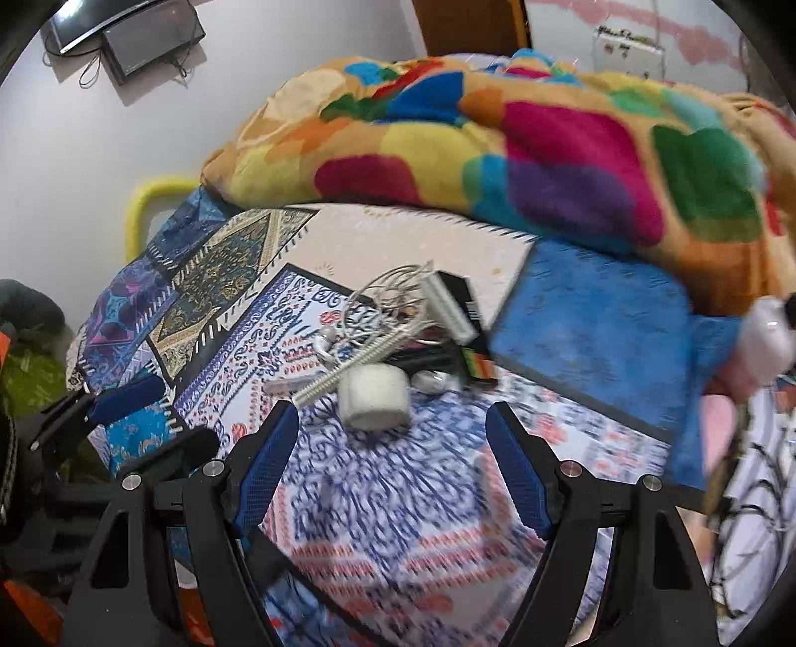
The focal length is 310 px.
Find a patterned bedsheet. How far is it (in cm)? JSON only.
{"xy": [398, 497], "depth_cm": 14.3}
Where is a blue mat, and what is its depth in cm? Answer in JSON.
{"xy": [597, 343], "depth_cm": 15.5}
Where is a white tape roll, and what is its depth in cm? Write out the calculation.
Location: (373, 396)
Opposite edges: (337, 398), (410, 397)
Span in pixels = √((410 − 337)² + (398 − 397)²) = 73 px
Physical span ≈ 3.6 cm
Depth = focal length × physical span ÷ span in pixels = 310 × 3.6 ÷ 73 = 15.3 cm
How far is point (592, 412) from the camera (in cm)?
13.6
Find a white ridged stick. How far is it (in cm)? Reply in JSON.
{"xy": [344, 368], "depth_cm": 16.4}
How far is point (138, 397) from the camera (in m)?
0.135
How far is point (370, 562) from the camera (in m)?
0.126
